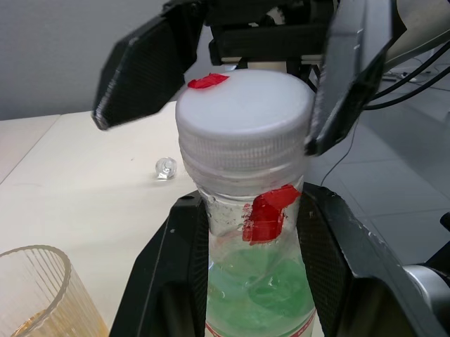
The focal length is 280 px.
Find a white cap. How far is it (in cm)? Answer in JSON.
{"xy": [242, 126], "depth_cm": 6.3}
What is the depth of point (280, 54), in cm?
12.2
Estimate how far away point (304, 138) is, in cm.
6.7
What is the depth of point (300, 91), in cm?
7.4
